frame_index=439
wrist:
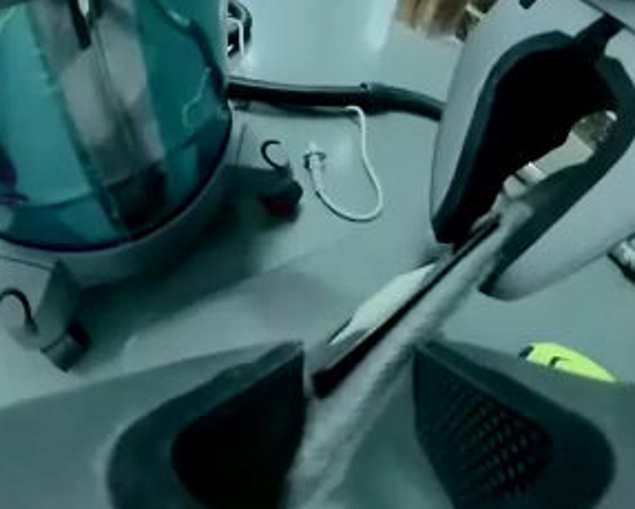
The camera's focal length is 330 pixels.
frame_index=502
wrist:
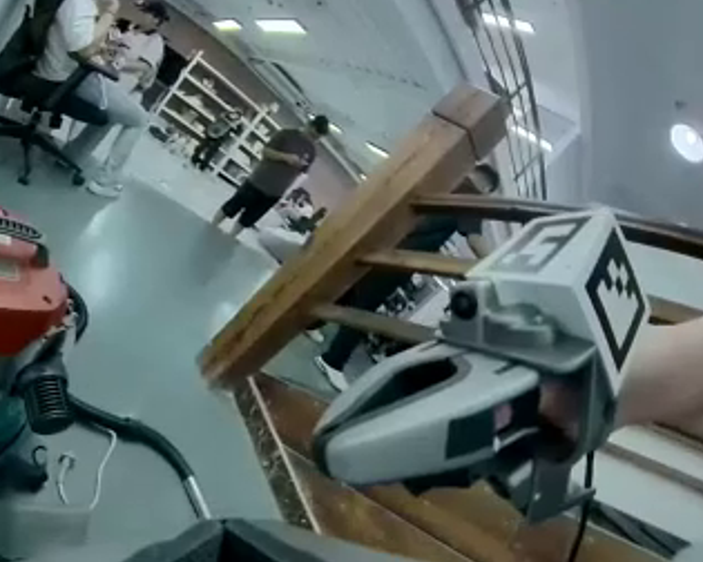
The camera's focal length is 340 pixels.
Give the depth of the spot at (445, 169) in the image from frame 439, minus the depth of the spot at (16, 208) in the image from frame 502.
-76.6 cm

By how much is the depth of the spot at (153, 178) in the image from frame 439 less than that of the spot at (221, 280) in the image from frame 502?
174.9 cm

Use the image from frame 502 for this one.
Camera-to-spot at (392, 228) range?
Approximately 106.1 cm

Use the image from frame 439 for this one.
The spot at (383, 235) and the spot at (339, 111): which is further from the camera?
The spot at (339, 111)

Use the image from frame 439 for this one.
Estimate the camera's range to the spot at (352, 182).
Approximately 47.6 cm

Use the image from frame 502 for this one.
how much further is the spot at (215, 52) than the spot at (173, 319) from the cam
Approximately 372.9 cm

